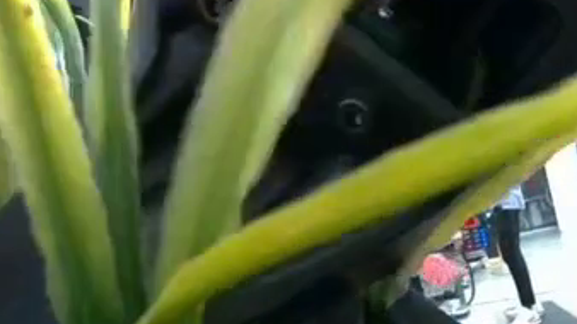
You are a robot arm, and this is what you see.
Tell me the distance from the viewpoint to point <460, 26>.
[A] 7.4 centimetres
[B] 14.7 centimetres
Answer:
[A]
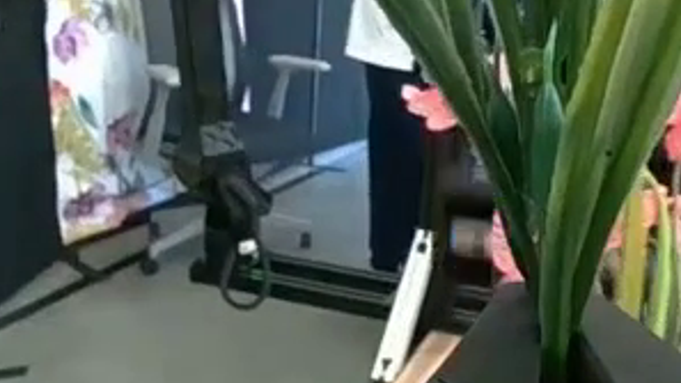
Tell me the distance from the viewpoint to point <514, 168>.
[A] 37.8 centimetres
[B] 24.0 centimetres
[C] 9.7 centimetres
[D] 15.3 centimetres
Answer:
[C]
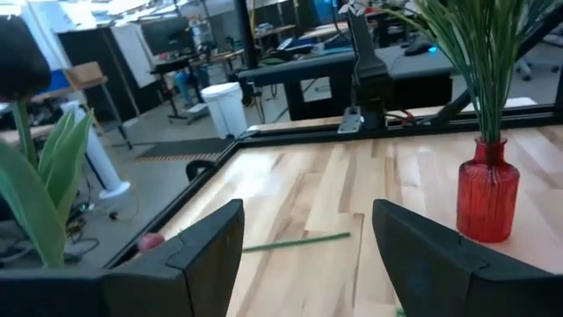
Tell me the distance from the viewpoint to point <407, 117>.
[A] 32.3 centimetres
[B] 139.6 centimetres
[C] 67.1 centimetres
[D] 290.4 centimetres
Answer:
[C]
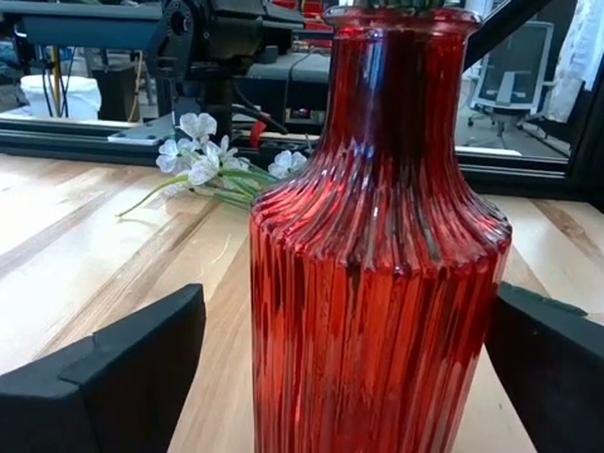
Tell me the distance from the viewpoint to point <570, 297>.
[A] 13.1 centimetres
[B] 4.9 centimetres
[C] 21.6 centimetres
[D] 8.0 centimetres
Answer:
[C]
